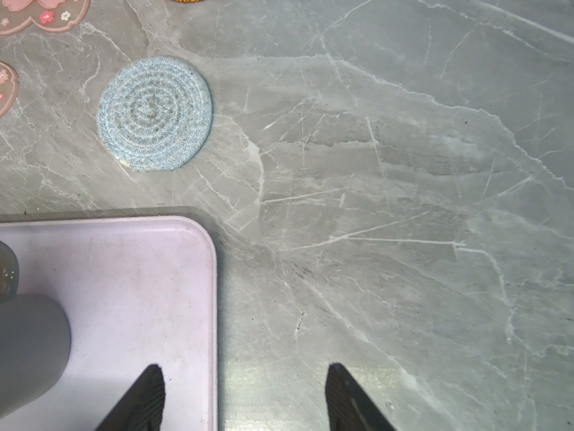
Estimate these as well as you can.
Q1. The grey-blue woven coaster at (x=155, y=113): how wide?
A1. Best guess: 10.7 cm.

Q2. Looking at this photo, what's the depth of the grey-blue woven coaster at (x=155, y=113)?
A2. The camera is 25.6 cm from the grey-blue woven coaster at (x=155, y=113).

